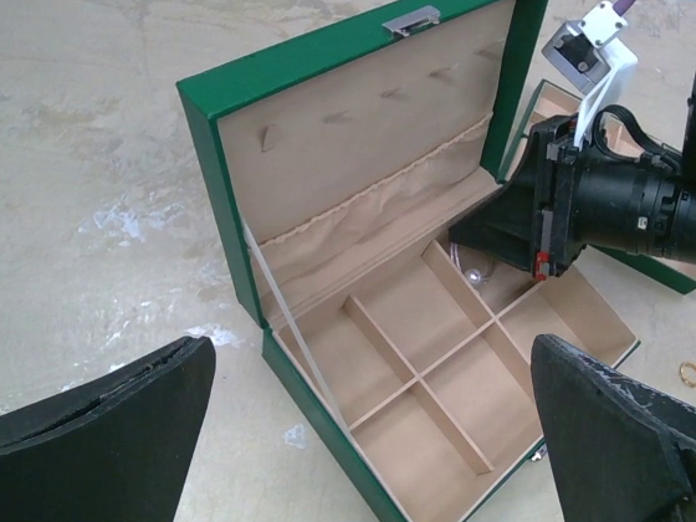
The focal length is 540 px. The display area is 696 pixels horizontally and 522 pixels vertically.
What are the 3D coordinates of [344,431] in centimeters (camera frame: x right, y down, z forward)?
(-0.1, 10.4, 32.7)

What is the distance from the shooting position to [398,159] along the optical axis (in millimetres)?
357

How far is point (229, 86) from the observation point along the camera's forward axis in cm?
23.5

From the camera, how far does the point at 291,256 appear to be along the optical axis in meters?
0.344

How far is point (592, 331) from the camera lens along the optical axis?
16.73 inches

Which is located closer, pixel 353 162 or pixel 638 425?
pixel 638 425

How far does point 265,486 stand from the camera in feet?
1.203

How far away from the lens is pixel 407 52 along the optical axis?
29.5 cm

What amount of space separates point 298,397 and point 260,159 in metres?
0.176

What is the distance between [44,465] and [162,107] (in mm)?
453

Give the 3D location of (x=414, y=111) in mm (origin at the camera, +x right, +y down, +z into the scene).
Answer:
(43, -95, 335)

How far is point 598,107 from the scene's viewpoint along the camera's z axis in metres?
0.299

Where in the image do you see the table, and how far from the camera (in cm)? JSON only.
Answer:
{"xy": [51, 141], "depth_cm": 45.4}

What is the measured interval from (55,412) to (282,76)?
0.184 meters

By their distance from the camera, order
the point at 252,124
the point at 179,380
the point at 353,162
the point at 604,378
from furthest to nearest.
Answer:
1. the point at 353,162
2. the point at 252,124
3. the point at 179,380
4. the point at 604,378

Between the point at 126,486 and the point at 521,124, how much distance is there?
50.7cm

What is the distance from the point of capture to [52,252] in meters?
0.414

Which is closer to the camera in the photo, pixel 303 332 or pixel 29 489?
pixel 29 489
